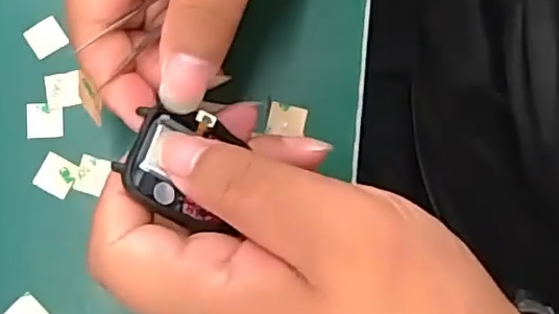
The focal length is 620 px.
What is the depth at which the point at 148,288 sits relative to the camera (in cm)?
18.6

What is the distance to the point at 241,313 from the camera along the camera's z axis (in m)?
0.181

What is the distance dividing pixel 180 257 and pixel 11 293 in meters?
0.100

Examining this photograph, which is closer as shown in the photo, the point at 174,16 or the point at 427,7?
the point at 174,16

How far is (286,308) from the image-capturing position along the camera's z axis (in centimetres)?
17.9

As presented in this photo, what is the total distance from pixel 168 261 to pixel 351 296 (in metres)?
0.052

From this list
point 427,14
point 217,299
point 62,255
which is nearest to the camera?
point 217,299

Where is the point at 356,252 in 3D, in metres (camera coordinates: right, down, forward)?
(0.020, 0.026, 0.182)

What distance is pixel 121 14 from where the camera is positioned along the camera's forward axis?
203 millimetres

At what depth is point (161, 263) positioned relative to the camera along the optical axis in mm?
185

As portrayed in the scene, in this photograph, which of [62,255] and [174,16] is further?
[62,255]

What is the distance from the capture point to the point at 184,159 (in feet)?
0.662

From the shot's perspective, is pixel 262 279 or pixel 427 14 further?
pixel 427 14

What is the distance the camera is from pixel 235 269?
0.186m

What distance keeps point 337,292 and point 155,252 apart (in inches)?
2.08

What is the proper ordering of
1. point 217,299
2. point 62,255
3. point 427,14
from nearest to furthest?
point 217,299
point 62,255
point 427,14

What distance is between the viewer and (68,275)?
246 mm

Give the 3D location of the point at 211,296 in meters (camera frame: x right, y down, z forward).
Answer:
(-0.020, 0.040, 0.183)

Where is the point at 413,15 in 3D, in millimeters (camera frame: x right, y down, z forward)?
(89, -98, 444)

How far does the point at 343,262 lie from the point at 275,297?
2.1 centimetres

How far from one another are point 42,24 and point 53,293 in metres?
0.116

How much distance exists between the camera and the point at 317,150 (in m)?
0.226

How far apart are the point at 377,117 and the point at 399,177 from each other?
4.3 centimetres
